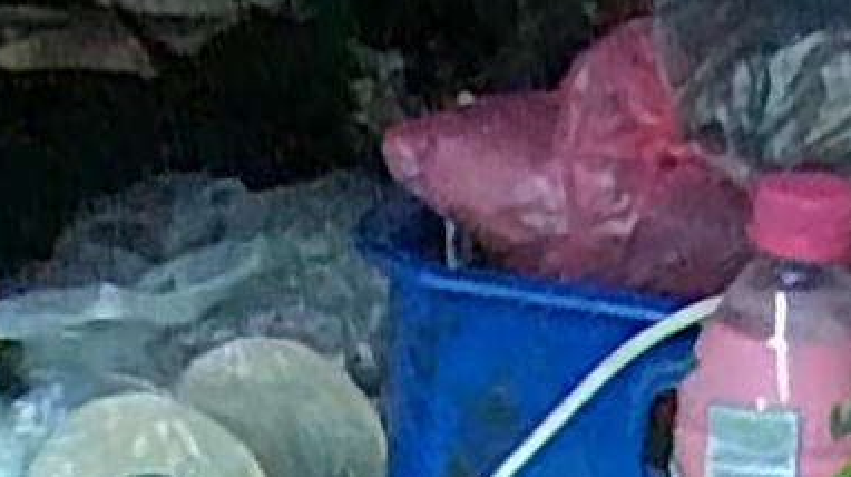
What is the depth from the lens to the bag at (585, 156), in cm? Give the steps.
Edges: (388, 173), (656, 53)
Real size parallel to the image plane ≈ 10.4 cm
Apparent size = √((656 − 388)² + (173 − 53)²) = 294 px
Focal length ≈ 1760 px
Depth = focal length × real size / apparent size = 1760 × 10.4 / 294 = 62.3 cm
